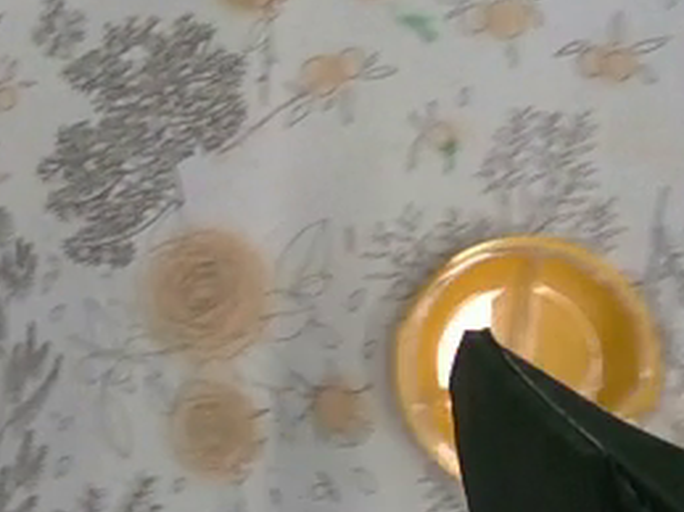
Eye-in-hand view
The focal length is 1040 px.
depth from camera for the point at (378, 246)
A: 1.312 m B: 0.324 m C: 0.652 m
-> B
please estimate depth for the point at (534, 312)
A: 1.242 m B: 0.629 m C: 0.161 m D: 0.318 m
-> D
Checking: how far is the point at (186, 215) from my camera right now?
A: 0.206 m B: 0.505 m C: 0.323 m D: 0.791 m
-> C
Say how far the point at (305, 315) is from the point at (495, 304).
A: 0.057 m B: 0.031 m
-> A
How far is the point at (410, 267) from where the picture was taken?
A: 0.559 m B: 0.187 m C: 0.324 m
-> C
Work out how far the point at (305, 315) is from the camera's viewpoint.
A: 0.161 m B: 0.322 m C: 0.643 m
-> B
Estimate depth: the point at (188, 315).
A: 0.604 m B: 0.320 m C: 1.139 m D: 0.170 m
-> B
